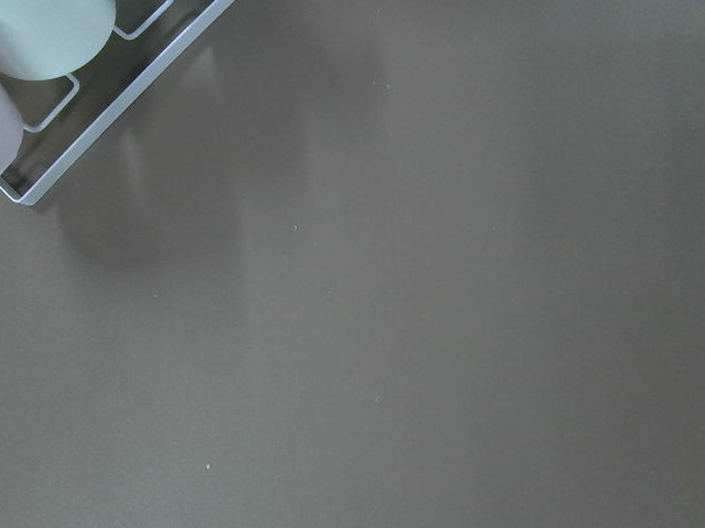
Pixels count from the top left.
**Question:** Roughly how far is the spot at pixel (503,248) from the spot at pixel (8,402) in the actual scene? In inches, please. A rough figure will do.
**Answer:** ~14in.

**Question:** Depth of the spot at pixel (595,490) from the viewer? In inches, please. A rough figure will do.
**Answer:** ~14in.

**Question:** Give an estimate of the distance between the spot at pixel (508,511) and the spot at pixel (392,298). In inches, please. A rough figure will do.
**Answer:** ~6in.

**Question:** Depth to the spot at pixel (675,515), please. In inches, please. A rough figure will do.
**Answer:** ~14in.

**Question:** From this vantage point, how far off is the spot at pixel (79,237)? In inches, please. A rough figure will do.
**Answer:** ~15in.

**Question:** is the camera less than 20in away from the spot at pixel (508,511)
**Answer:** Yes.

